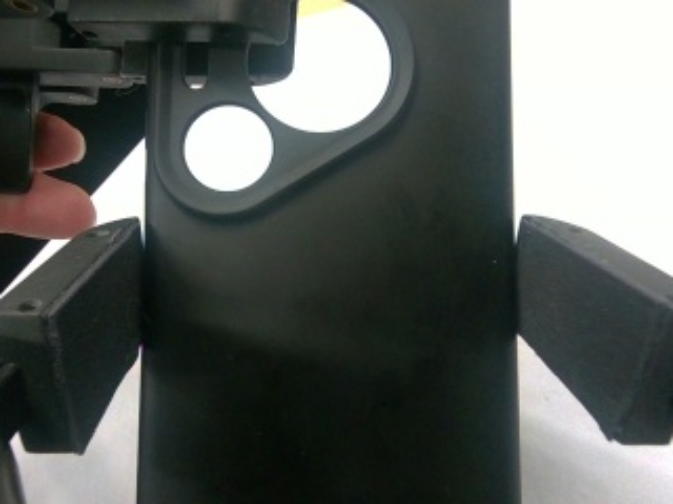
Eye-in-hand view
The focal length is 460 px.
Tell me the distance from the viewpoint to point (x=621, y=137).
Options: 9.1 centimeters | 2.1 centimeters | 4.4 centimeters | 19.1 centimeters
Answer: 19.1 centimeters
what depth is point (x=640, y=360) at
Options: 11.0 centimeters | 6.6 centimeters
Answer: 6.6 centimeters
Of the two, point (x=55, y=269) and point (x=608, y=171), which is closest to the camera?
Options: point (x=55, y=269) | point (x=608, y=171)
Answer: point (x=55, y=269)
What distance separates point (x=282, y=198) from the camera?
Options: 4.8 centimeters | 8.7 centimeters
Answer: 8.7 centimeters
